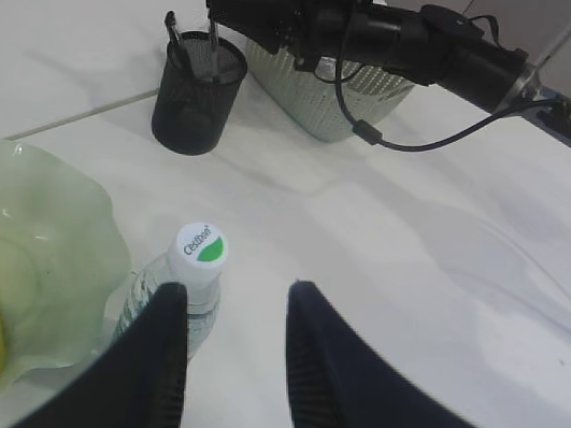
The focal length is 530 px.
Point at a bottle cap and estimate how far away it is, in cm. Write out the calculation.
Location: (198, 253)
Edges: (174, 271), (223, 235)
Span in the image = sqrt((223 - 174)^2 + (271 - 235)^2) = 61 px
Actual span ≈ 3.3 cm
Distance = focal length * actual span / span in the image = 530 * 3.3 / 61 = 28.7 cm
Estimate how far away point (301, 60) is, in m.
0.490
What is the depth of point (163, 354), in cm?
8.7
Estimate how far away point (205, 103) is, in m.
0.525
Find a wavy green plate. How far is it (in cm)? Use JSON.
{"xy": [59, 257], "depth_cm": 44.9}
